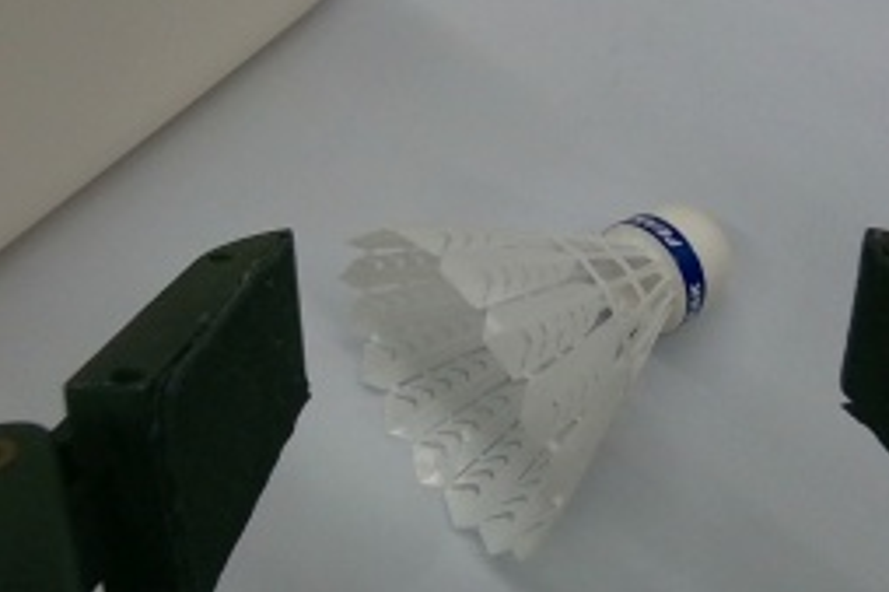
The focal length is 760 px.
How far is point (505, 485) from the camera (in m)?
0.157
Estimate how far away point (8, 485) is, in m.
0.061
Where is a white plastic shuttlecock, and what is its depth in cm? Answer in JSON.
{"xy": [509, 320], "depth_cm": 12.0}
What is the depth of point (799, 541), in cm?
15.4
